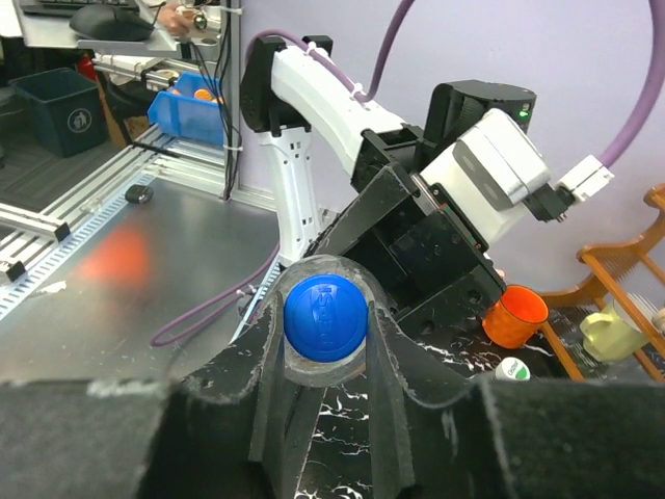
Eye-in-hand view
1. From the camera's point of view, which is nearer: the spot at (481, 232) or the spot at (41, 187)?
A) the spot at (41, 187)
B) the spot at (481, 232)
B
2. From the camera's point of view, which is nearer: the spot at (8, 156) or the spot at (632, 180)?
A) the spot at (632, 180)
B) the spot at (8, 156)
A
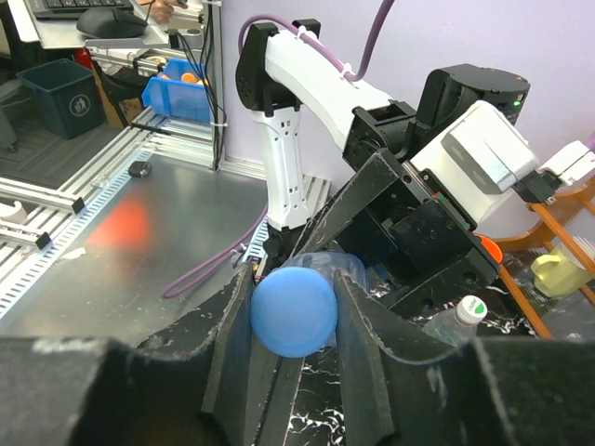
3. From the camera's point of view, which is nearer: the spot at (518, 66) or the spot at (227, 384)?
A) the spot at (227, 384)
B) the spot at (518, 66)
A
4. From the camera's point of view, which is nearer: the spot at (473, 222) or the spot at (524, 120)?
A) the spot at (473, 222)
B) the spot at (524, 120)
A
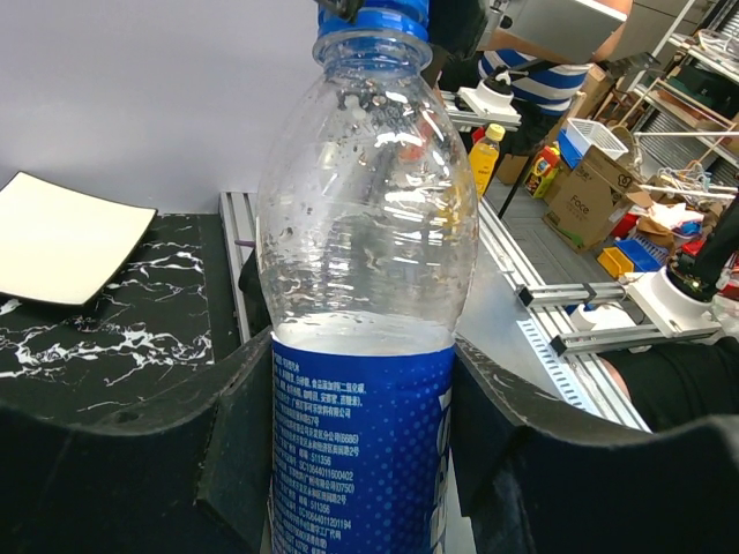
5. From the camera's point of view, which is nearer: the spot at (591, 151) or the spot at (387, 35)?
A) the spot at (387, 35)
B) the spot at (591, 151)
A
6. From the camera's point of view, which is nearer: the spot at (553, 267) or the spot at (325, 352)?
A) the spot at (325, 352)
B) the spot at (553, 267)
A
